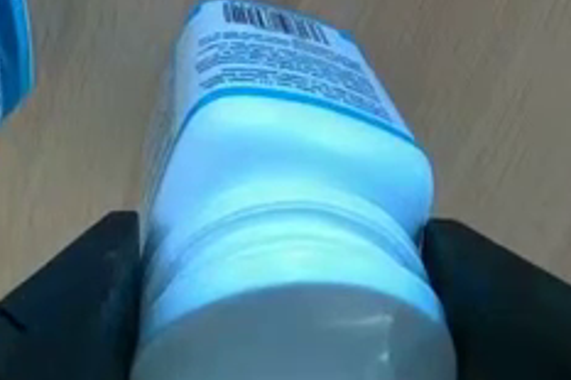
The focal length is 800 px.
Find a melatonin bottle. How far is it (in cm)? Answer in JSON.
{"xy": [292, 266], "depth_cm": 8.5}
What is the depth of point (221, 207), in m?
0.096
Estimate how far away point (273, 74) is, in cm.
11.5
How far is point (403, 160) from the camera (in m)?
0.106
